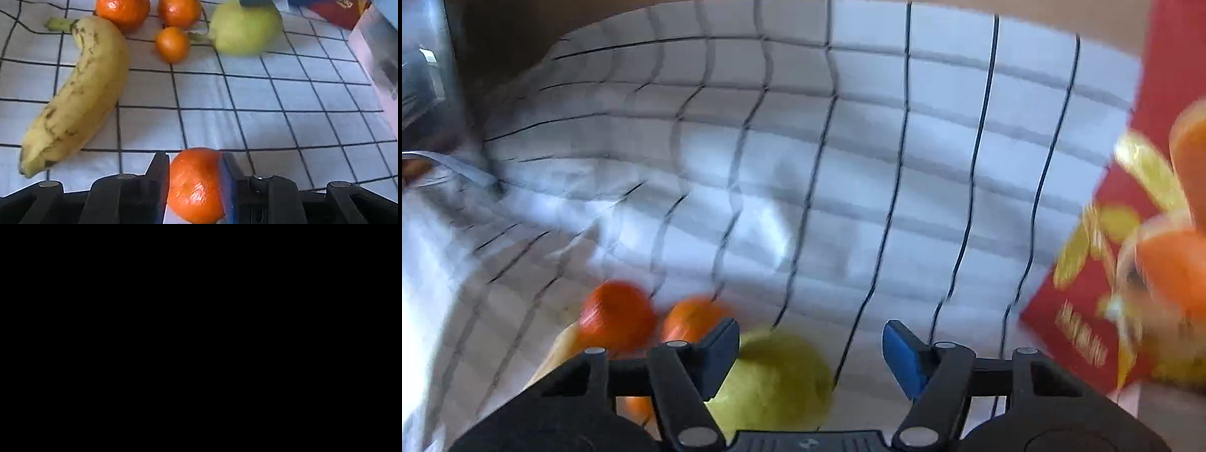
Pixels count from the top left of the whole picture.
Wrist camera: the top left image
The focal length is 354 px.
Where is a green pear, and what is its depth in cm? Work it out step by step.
Pixel: (245, 33)
Opposite edges: (208, 24), (281, 32)
Size in the image = sqrt((281 - 208)^2 + (32 - 24)^2) = 73 px
Physical size ≈ 6.8 cm
Depth = focal length * physical size / size in the image = 354 * 6.8 / 73 = 33.0 cm
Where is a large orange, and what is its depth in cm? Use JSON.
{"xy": [122, 3], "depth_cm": 28.9}
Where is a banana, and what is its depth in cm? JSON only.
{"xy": [79, 93], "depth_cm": 21.2}
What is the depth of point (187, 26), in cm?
32.8
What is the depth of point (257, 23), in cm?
30.3
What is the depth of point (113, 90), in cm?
23.0
